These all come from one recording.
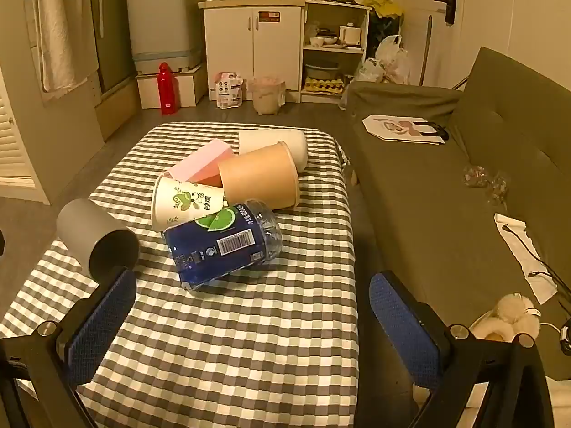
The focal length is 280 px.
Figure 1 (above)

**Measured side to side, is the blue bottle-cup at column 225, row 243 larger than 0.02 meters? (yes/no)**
yes

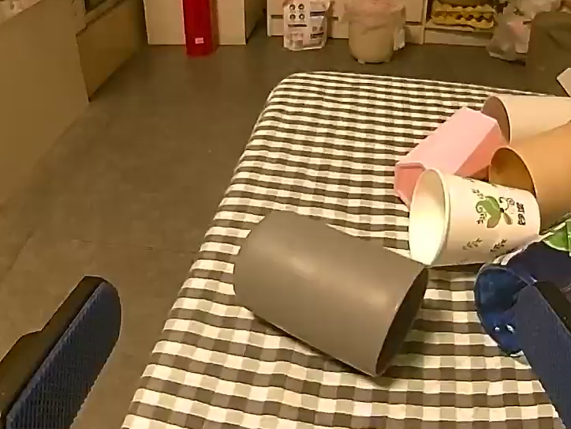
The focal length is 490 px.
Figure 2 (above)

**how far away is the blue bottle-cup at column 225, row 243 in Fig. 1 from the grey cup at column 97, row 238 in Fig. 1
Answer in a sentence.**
They're about 0.128 meters apart.

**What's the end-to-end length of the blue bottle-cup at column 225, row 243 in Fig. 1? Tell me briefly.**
Roughly 0.105 meters at its longest.

